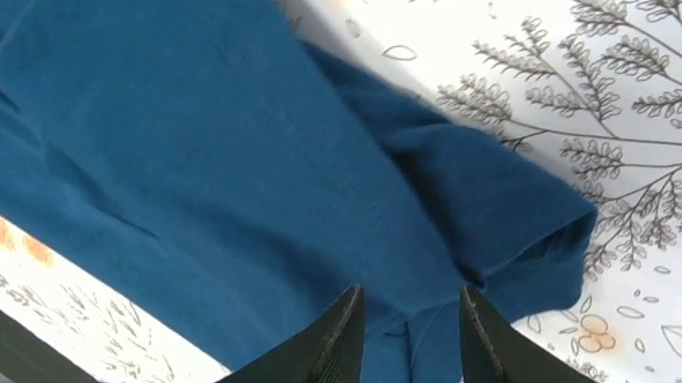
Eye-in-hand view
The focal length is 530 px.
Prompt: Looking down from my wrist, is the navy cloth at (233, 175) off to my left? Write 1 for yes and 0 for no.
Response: 1

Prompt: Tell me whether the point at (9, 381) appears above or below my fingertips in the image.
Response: below

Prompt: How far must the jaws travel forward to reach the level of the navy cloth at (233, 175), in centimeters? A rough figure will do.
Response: approximately 6cm

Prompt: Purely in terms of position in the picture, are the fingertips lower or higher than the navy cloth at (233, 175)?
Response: lower

